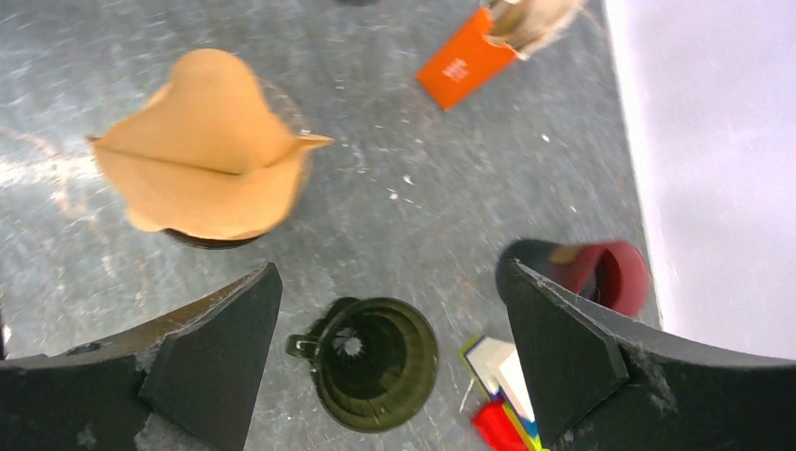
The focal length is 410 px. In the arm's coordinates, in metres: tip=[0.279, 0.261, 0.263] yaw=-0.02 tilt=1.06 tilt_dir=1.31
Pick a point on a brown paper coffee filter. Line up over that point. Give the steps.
Brown paper coffee filter: pixel (203, 159)
Going straight down, the gripper lands at: (291, 275)
Gap right in the image ≈ -0.071 m
Gap up in the image ≈ 0.063 m
Image right, in the arm's axes = (cos(yaw), sin(yaw)) = (cos(-0.02), sin(-0.02)) = (1.000, -0.020)
Image up, in the arm's axes = (-sin(yaw), cos(yaw)) = (0.020, 1.000)
Move = gap right × image right + gap up × image up = -0.071 × (1.000, -0.020) + 0.063 × (0.020, 1.000) = (-0.070, 0.064) m
New position = tip + move = (0.279, 0.261) + (-0.070, 0.064) = (0.209, 0.325) m
Distance to move = √((-0.070)² + 0.064²) = 0.095 m
Lined up to begin with (within 0.02 m)? 0.095 ≥ 0.02, so no
